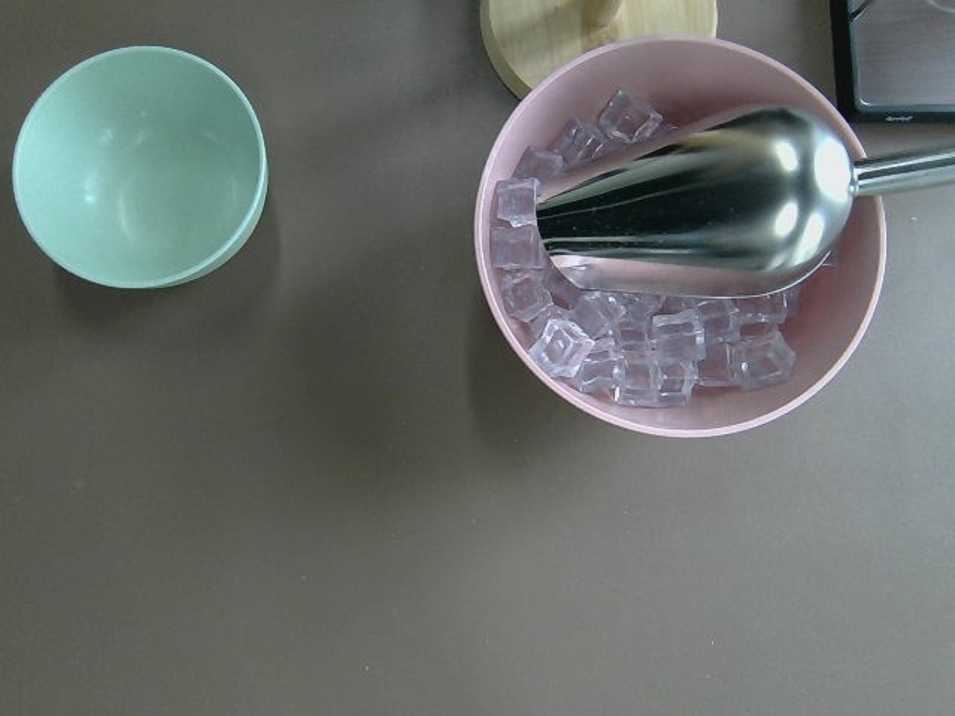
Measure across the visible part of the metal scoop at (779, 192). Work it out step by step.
Actual size ~ 16.9 cm
Edge pixels: (554, 263), (906, 153)
Size in pixels = sqrt((906 - 554)**2 + (263 - 153)**2) = 369 px
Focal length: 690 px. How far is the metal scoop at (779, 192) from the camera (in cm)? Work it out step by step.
Distance = focal length * actual size / size in pixels = 690 * 16.9 / 369 = 31.6 cm
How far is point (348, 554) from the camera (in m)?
0.403
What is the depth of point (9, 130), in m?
0.426
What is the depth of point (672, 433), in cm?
32.0
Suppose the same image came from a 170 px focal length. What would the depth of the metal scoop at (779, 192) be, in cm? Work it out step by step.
Distance = focal length * actual size / size in pixels = 170 * 16.9 / 369 = 7.8 cm
